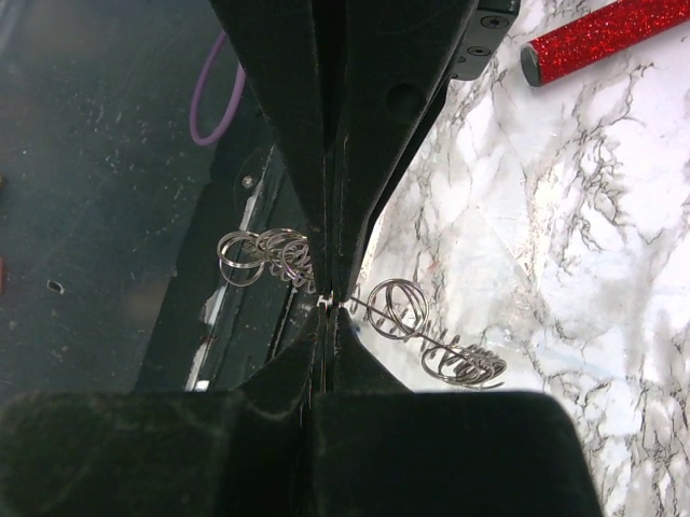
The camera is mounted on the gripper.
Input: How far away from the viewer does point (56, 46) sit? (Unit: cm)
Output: Estimated at 51.7 centimetres.
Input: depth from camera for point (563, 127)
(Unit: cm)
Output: The depth is 36.9 centimetres.
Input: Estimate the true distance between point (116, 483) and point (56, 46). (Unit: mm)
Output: approx 659 millimetres
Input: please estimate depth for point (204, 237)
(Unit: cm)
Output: 42.5 centimetres or so.
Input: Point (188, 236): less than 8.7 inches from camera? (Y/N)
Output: N
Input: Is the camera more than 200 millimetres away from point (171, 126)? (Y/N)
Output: Y
